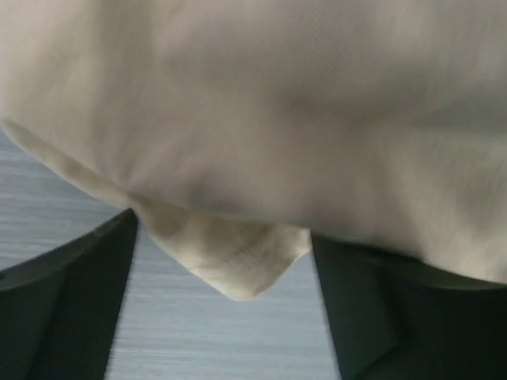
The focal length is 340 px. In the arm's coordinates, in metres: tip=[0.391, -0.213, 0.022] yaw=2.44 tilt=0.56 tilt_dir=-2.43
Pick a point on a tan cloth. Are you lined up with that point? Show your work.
Tan cloth: pixel (237, 103)
Spot straight below the gripper: (226, 217)
Gap right in the image ~ 0.002 m
Gap up in the image ~ 0.052 m
Image right, in the arm's axes = (cos(yaw), sin(yaw)) = (cos(2.44), sin(2.44)) = (-0.764, 0.645)
Image up, in the arm's axes = (-sin(yaw), cos(yaw)) = (-0.645, -0.764)
Move = gap right * image right + gap up * image up = 0.002 * (-0.764, 0.645) + 0.052 * (-0.645, -0.764) = (-0.035, -0.038) m
New position = tip + move = (0.391, -0.213) + (-0.035, -0.038) = (0.356, -0.251) m
Length of the move = sqrt((-0.035)**2 + (-0.038)**2) = 0.052 m
Lined up (within 0.02 m)? 0.052 >= 0.02, so no
